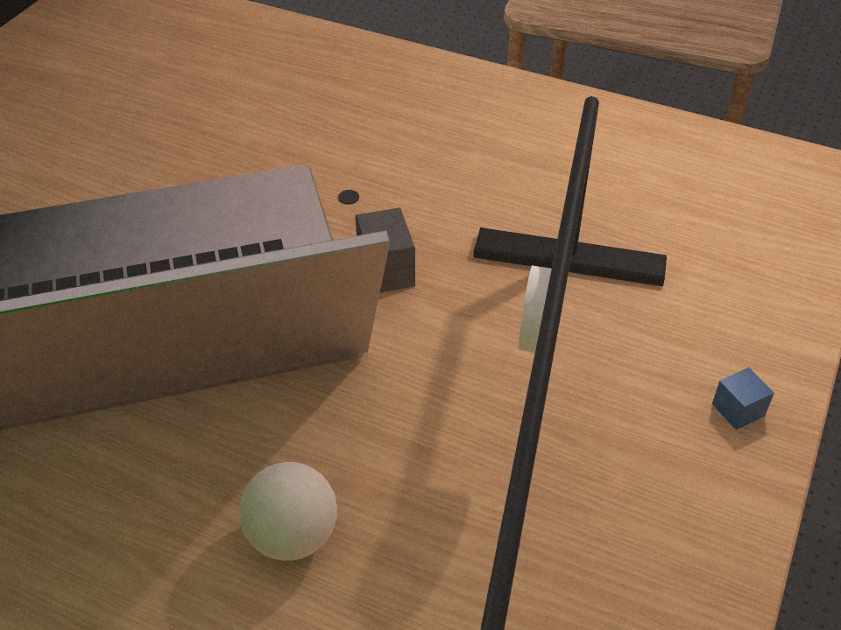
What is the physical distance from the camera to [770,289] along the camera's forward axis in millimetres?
850

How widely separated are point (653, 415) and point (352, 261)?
284mm

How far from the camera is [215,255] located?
86.1 centimetres

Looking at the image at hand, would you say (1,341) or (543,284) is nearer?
(1,341)

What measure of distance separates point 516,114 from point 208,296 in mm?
507

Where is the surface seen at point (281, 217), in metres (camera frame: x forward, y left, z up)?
(0.894, 0.121, 0.085)

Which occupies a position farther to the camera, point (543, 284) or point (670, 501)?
point (670, 501)

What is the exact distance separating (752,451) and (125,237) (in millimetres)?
536

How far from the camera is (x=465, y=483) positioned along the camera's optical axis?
28.28 inches

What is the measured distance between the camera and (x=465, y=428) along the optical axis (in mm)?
751

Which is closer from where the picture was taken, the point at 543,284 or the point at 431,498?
the point at 543,284

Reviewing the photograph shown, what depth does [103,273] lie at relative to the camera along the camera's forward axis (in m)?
0.84

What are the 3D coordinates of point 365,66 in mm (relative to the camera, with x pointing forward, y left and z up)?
(1076, 58, 261)

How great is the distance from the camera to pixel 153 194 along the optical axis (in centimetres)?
91.5

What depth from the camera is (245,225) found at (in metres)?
0.89

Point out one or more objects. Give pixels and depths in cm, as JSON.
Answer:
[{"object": "laptop", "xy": [179, 306], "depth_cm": 60.7}, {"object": "ball", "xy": [287, 511], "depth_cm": 63.5}]

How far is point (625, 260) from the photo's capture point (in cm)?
85.6

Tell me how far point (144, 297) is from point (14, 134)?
19.98 inches
